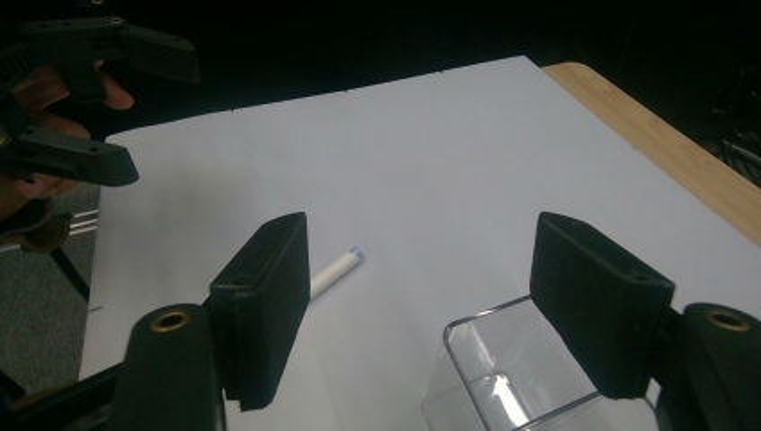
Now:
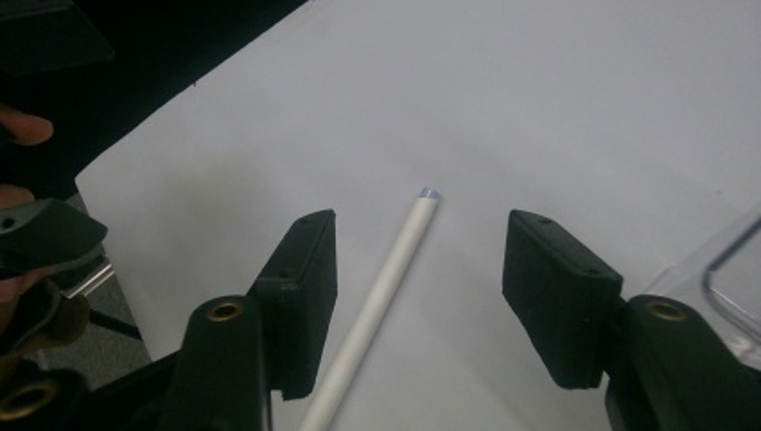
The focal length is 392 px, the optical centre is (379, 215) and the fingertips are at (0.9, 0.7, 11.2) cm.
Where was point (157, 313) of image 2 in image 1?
[119, 280]
